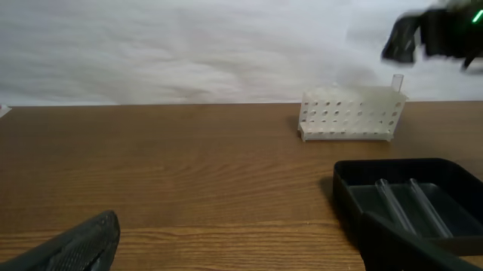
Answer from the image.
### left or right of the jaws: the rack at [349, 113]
Right.

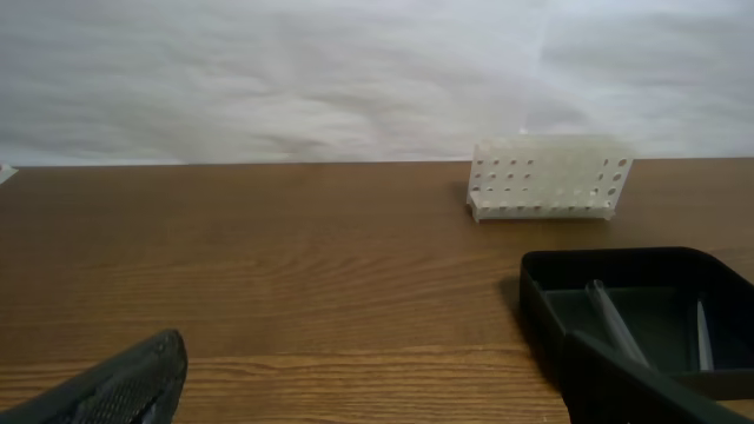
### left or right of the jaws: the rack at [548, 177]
Right.

